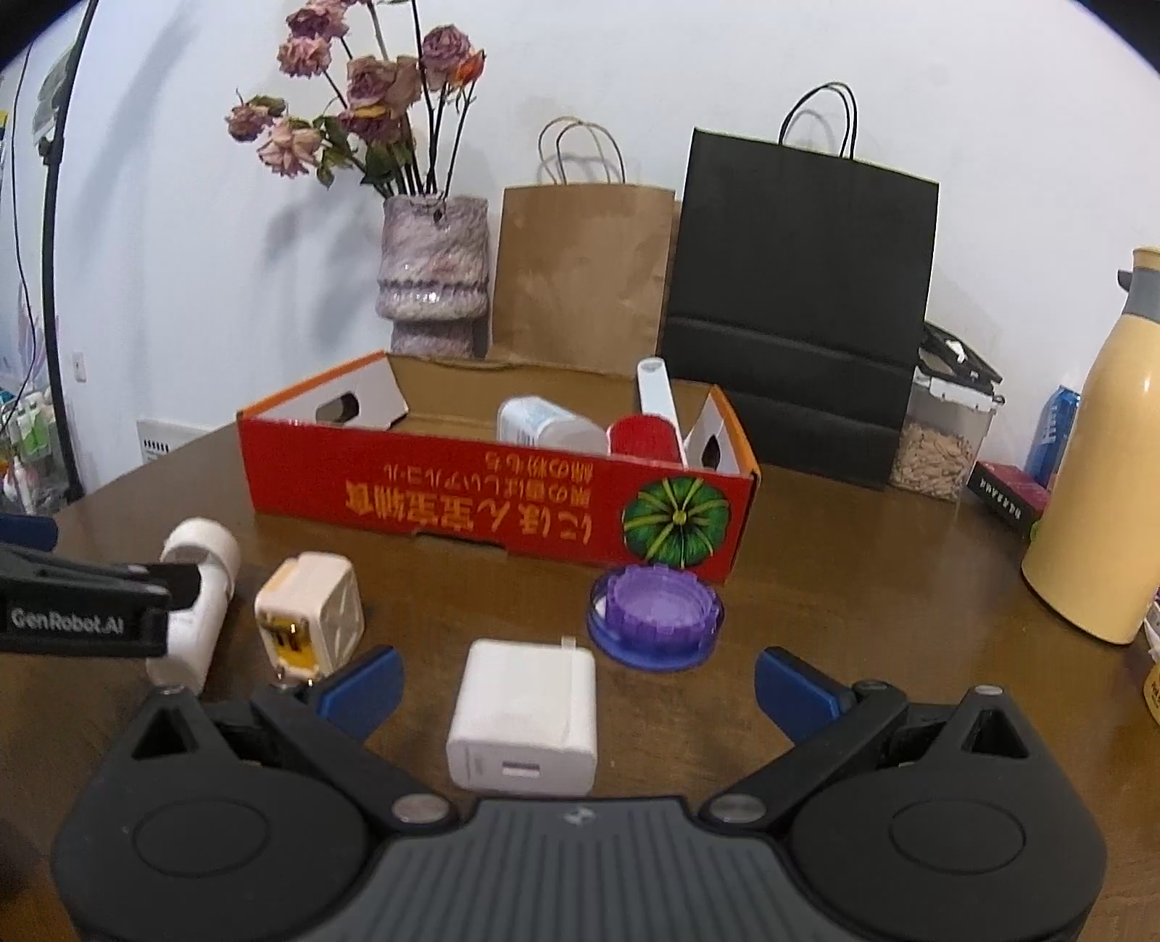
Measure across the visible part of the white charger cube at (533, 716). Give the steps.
Real span ≈ 4.9 cm
Endpoints: (452, 716), (596, 716)
Apparent span = 596 - 452 = 144 px
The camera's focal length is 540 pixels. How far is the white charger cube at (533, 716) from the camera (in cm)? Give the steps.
Distance = focal length * real span / apparent span = 540 * 4.9 / 144 = 18.4 cm
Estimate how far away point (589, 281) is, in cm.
53.5
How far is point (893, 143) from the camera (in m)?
0.42
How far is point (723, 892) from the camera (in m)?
0.04
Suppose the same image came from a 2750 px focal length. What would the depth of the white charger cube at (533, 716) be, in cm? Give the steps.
Distance = focal length * real span / apparent span = 2750 * 4.9 / 144 = 93.6 cm
